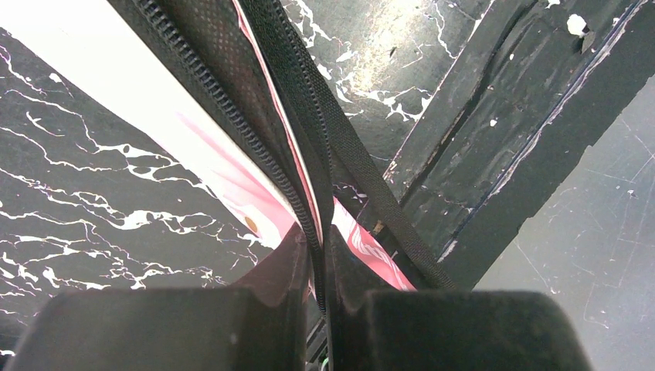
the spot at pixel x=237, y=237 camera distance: 30 cm
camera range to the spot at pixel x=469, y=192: 31 cm
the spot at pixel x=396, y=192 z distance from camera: 30 cm
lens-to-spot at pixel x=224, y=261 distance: 31 cm
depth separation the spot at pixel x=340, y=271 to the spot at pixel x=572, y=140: 20 cm
